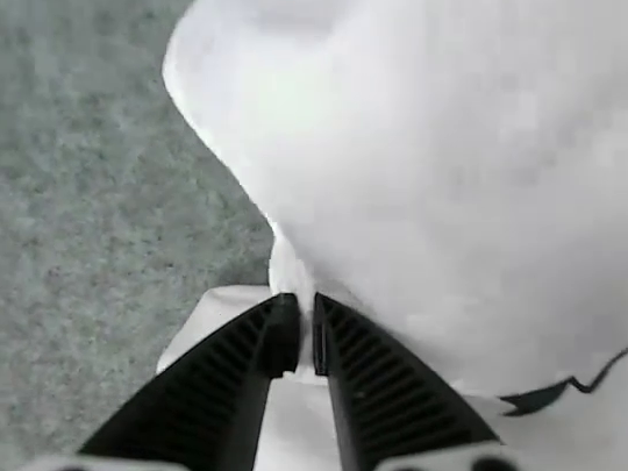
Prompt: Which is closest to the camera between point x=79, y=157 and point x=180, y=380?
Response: Point x=180, y=380

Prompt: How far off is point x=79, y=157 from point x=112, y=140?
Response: About 1.1 cm

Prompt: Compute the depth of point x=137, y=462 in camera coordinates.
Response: About 8.0 cm

